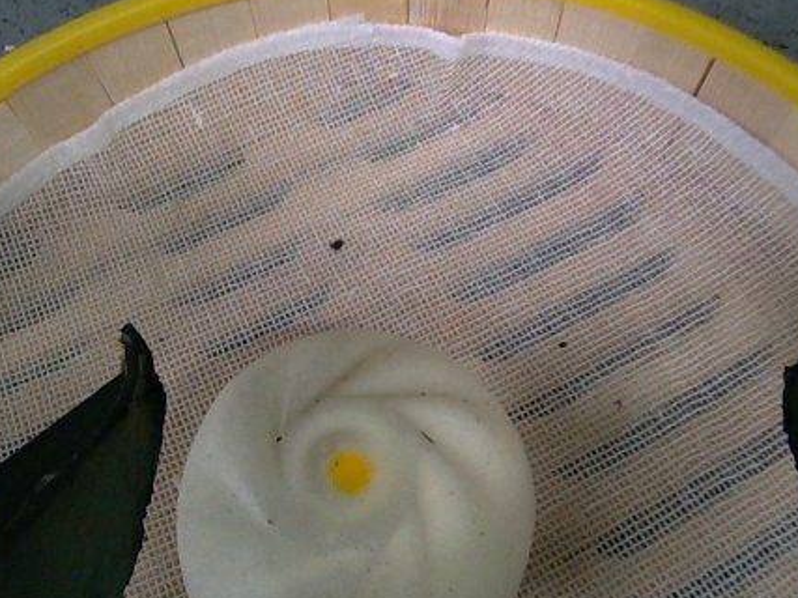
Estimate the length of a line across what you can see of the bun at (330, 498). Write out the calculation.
Real size ≈ 5.5 cm
Edges: (178, 498), (533, 498)
Size in pixels = 533 − 178 = 355 px
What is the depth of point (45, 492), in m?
0.072
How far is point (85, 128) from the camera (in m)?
0.159
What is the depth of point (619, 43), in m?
0.157
